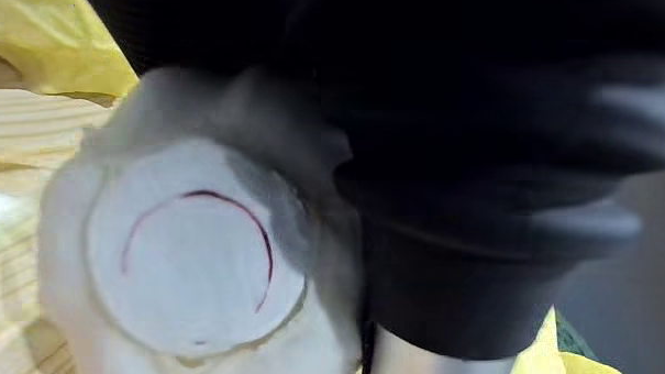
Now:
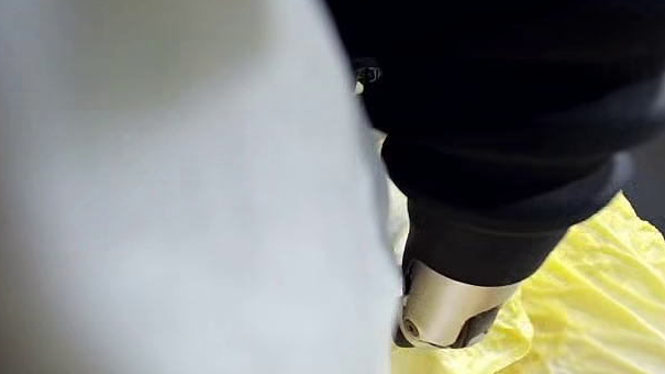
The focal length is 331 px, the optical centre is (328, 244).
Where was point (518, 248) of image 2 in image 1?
on the gripper
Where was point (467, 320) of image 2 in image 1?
on the gripper
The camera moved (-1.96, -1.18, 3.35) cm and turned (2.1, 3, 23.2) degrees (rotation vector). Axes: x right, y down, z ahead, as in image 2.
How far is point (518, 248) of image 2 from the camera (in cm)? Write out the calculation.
In image 1: it moves with the camera, so can't triangulate
Depth by eye ≈ 7.7 cm
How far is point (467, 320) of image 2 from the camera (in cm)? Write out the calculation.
In image 1: it moves with the camera, so can't triangulate
Depth by eye ≈ 10.4 cm
